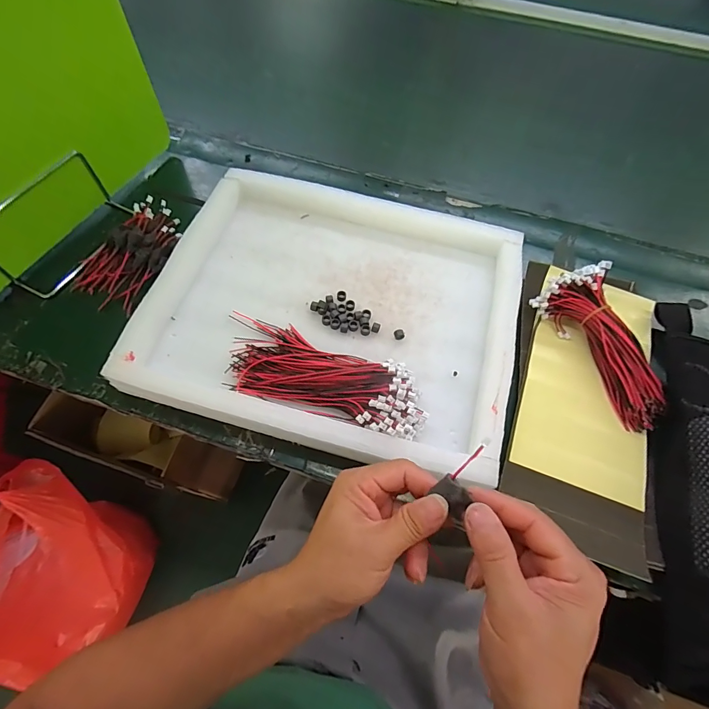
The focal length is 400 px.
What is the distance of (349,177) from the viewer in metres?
0.54

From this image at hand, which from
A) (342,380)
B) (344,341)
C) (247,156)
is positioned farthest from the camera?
(247,156)

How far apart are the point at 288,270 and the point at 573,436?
13.30 inches

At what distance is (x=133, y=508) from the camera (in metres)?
1.01

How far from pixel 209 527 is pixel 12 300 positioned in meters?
0.71

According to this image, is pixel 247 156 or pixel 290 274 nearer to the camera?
pixel 290 274

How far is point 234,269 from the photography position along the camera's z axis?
1.416 ft

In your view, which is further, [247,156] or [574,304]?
[247,156]

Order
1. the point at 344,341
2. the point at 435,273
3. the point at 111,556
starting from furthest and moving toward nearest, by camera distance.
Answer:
the point at 111,556 → the point at 435,273 → the point at 344,341

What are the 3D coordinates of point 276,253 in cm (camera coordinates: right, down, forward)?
(-8.8, -11.4, 44.8)

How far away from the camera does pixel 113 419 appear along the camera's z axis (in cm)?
84.9

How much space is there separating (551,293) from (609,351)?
0.260 feet

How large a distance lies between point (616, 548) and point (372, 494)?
0.749ft

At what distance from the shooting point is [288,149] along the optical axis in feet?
2.09

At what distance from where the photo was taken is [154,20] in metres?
0.85

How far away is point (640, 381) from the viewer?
1.238 feet

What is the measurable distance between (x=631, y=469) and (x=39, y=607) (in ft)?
3.18

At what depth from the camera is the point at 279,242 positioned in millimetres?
453

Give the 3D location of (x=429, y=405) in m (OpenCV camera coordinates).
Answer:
(0.070, 0.048, 0.371)

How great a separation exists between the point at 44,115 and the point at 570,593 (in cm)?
69.4

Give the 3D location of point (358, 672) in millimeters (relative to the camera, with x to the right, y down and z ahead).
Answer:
(4, 308, 385)

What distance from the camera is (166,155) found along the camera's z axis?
0.54m
